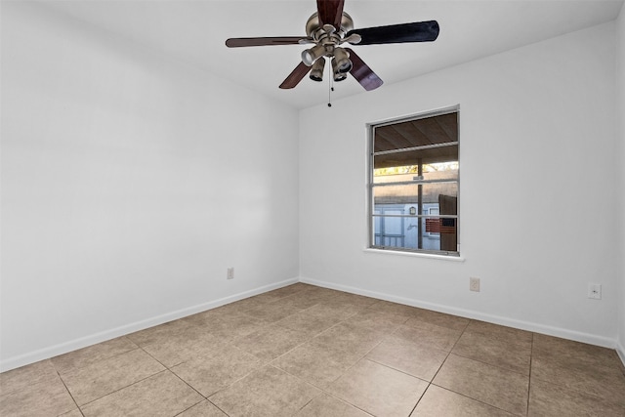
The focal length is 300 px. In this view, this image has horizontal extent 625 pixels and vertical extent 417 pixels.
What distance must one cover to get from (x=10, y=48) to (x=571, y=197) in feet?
14.3

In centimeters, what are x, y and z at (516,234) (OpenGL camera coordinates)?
(186, -24, -271)

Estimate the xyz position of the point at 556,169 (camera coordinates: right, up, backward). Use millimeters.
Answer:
(2075, 333, -2521)

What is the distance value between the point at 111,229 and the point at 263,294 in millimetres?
1872

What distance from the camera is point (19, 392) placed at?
5.79 feet

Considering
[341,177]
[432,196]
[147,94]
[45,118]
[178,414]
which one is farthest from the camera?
[341,177]

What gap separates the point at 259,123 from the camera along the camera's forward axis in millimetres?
3785

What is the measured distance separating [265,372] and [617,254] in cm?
279

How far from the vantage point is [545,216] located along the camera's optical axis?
2566 mm

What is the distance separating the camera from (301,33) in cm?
247

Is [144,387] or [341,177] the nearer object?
[144,387]

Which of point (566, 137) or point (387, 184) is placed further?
point (387, 184)

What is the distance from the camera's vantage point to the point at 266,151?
3885 mm

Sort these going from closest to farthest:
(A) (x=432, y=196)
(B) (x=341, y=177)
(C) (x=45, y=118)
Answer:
(C) (x=45, y=118)
(A) (x=432, y=196)
(B) (x=341, y=177)

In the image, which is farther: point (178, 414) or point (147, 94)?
point (147, 94)

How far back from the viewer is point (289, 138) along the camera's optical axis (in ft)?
13.9

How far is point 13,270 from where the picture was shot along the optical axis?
204cm

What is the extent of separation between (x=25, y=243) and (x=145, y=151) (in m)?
1.11

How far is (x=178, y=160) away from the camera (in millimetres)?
2969

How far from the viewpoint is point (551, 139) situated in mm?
2541

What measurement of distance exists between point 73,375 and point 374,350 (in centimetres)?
207

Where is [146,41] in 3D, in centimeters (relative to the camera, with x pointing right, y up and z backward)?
(-148, 149, -264)

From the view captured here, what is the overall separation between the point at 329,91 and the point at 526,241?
2643 mm
